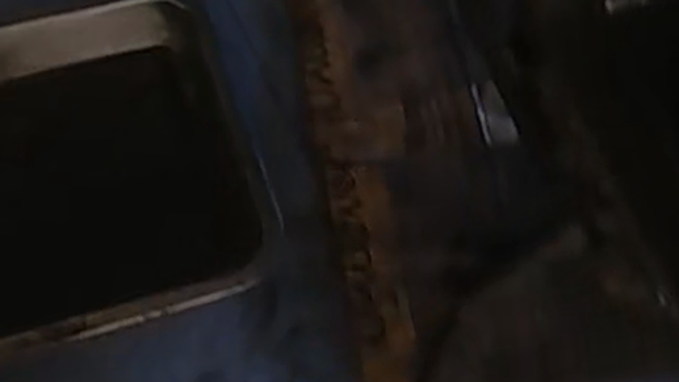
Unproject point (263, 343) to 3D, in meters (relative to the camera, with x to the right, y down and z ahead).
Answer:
(-0.049, 0.096, 0.587)

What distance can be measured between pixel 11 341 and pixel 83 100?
8.19 inches

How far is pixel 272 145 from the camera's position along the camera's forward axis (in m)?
0.676

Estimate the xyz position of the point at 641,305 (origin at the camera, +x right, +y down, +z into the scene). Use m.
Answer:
(0.131, 0.049, 0.404)

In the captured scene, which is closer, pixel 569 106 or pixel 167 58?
pixel 569 106

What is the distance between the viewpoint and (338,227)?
621 millimetres

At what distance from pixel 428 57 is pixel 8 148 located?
0.998 ft

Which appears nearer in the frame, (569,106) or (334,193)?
(569,106)

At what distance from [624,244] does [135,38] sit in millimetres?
393

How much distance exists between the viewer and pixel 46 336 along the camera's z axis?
1.739 feet

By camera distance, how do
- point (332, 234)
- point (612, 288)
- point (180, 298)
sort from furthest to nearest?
point (332, 234), point (180, 298), point (612, 288)

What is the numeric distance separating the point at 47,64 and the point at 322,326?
278 mm

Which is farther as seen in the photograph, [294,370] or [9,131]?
[9,131]

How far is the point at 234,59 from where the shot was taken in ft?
2.204

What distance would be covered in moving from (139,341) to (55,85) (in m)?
0.208

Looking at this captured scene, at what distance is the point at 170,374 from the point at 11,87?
0.244 meters

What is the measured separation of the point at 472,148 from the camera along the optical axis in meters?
0.667

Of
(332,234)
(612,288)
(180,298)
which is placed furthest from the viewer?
(332,234)

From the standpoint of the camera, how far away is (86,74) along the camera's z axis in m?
0.665

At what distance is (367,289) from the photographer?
606 millimetres

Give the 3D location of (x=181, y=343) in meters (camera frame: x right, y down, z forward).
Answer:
(-0.099, 0.095, 0.581)

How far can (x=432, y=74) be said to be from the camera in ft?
2.056

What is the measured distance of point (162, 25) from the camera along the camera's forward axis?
659 mm
